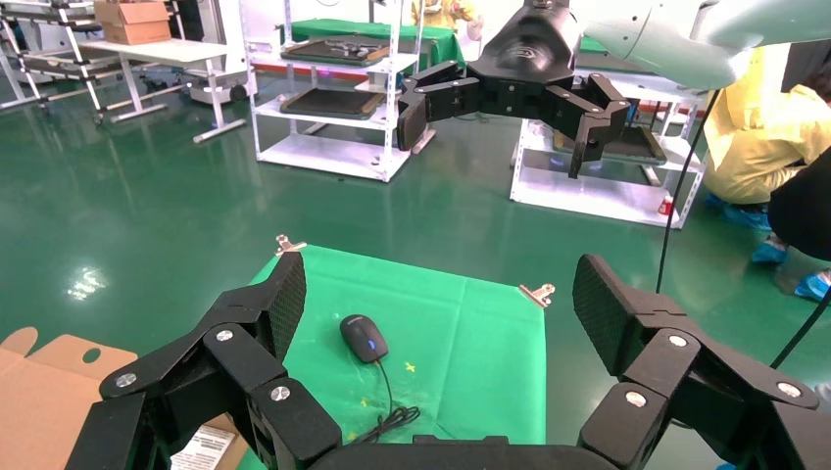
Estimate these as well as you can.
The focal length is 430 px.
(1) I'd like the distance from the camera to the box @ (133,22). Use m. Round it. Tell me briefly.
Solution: From where the picture was taken, the box @ (133,22) is about 3.20 m away.
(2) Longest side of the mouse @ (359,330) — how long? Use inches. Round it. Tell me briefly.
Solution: The length of the mouse @ (359,330) is about 4 in.
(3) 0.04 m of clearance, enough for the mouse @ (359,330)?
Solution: no
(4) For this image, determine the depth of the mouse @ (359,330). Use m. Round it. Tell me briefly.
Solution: The distance between the lens and the mouse @ (359,330) is 0.73 m.
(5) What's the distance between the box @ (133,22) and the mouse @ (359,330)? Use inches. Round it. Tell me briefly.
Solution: A string stretched from the box @ (133,22) to the mouse @ (359,330) would measure 145 in.
